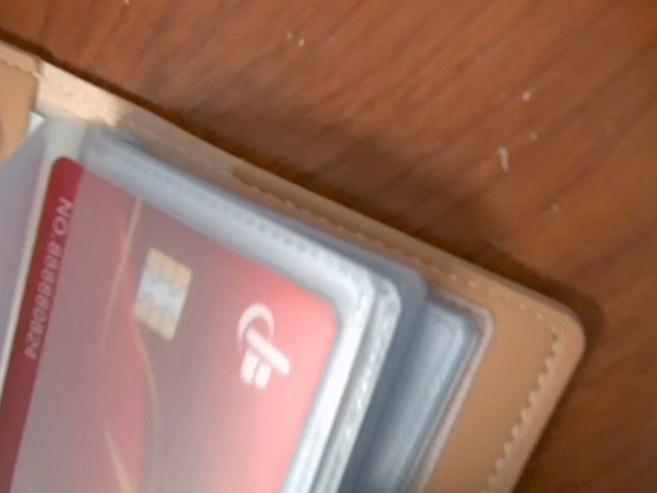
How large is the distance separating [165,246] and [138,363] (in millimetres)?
18

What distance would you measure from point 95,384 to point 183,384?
17 millimetres

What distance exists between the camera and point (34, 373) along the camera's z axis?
9.8cm

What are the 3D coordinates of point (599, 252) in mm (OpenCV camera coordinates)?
(40, 1, 83)

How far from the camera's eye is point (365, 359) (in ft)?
0.260

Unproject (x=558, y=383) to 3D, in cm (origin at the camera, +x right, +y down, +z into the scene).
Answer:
(3.5, 2.0, 8.7)

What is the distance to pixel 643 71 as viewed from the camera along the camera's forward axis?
0.256 feet

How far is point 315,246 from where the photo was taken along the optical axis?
3.12 inches

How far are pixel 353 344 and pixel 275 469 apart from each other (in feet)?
0.069

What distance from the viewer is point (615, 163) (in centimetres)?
8.1

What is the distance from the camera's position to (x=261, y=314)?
8.1 centimetres

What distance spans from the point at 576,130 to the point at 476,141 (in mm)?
14

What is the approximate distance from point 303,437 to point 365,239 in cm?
3.0

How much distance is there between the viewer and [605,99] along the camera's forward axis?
0.080 metres

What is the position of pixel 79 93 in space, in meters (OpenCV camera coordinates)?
(-0.044, -0.025, 0.103)

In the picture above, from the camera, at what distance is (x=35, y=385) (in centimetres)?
9.8

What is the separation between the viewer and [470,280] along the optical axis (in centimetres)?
8.8

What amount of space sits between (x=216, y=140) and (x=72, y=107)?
0.028 m
